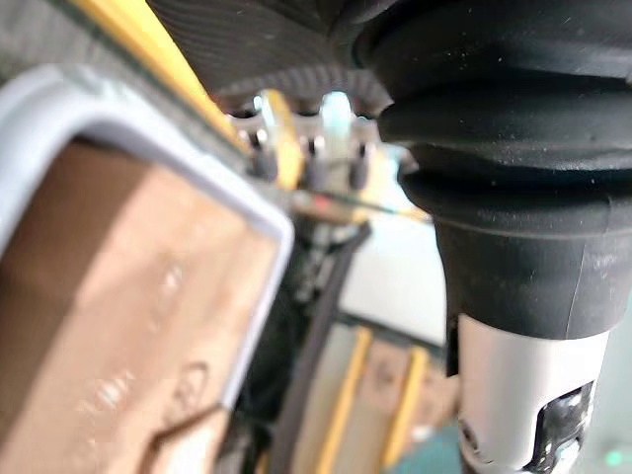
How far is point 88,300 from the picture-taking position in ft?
0.65

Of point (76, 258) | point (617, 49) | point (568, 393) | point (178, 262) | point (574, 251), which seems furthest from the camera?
point (178, 262)

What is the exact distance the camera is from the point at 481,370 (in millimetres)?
90

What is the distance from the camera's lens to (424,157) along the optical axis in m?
0.07

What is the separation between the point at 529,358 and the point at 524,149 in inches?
2.31

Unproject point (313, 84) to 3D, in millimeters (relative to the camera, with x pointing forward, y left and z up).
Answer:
(94, 4, 51)

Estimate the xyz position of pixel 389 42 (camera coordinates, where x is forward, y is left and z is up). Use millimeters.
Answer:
(59, -13, 40)

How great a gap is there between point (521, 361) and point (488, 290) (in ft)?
0.08

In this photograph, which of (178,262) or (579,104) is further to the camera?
(178,262)

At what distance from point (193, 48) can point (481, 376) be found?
0.405 feet

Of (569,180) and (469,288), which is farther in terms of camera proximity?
(469,288)

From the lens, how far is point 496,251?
0.231 feet

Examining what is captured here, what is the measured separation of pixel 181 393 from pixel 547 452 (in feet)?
1.25

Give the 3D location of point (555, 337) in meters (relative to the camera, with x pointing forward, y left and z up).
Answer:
(0.075, -0.058, -0.023)

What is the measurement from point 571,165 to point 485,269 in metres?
0.03

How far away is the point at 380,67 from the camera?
65mm

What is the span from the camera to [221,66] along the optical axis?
85mm

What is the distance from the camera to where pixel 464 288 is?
83 millimetres

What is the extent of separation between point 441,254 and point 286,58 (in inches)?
2.69

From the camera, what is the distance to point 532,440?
0.09m

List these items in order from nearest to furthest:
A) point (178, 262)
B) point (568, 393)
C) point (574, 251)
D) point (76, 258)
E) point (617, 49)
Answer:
point (617, 49)
point (574, 251)
point (568, 393)
point (76, 258)
point (178, 262)

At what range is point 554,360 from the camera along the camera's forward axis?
78mm
